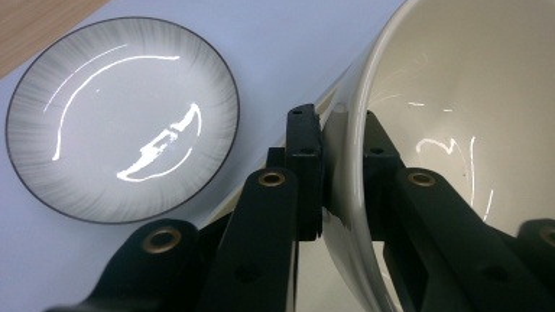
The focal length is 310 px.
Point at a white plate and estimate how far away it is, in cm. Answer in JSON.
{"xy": [123, 117], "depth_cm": 28.0}
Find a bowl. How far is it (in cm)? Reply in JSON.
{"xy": [490, 96], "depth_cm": 15.9}
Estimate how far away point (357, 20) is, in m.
0.34
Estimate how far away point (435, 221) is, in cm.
6.1
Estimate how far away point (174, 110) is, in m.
0.28
